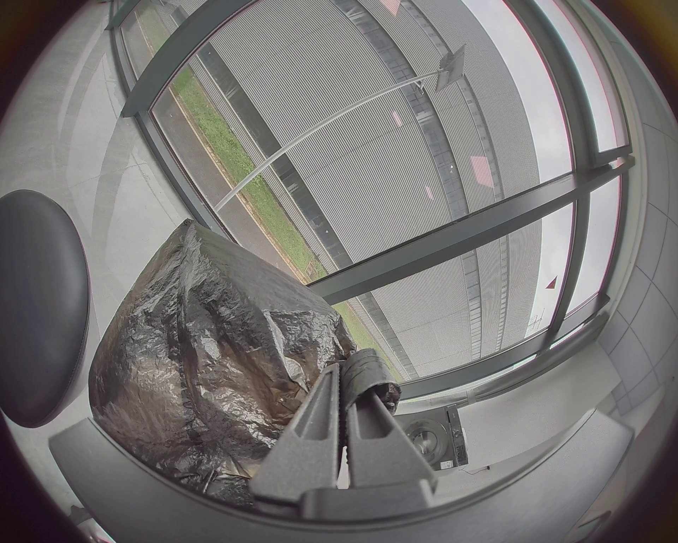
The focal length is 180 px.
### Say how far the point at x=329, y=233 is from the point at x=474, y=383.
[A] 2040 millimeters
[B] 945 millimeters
[A]

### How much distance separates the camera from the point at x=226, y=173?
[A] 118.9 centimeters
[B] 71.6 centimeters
[B]

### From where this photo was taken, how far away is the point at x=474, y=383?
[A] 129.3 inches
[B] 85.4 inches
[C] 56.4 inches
[C]

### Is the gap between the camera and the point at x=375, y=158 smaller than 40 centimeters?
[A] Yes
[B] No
[B]

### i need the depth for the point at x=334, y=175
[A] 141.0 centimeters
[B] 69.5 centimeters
[B]

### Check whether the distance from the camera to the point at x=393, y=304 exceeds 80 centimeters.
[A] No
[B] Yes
[B]

